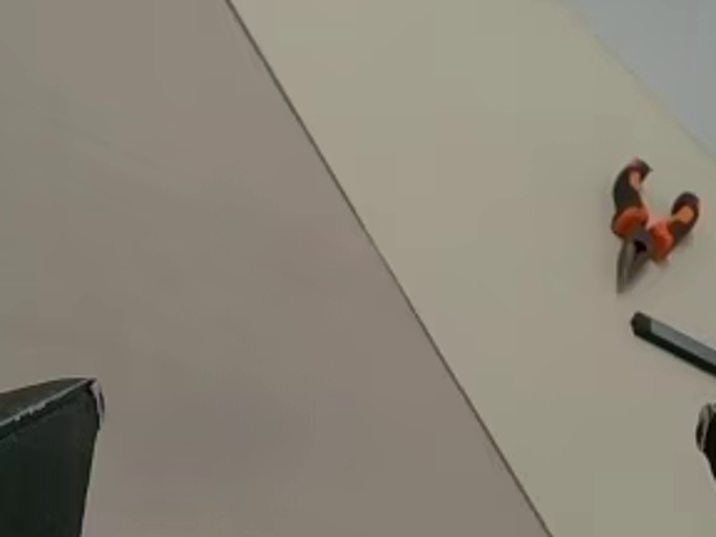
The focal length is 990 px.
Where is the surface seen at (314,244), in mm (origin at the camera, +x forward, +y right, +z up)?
(434, -19, 10)

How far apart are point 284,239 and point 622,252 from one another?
22.1 centimetres

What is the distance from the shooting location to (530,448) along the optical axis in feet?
1.253

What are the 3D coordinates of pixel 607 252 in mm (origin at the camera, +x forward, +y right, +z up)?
(562, 141, 9)

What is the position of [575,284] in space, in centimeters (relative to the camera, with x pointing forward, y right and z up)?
(51.6, 11.3, -0.8)

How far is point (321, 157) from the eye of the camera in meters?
0.502

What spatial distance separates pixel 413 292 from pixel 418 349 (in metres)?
0.043

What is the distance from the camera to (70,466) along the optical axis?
92mm

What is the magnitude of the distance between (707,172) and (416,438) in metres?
0.474

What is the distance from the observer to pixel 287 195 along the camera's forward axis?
45.8 cm

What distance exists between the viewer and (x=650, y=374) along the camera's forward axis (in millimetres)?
481

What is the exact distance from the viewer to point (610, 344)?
1.593 ft

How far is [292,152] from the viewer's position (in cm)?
49.1

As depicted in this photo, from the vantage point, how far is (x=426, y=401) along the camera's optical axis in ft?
1.239

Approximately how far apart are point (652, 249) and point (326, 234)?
224 mm

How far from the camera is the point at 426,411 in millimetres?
372
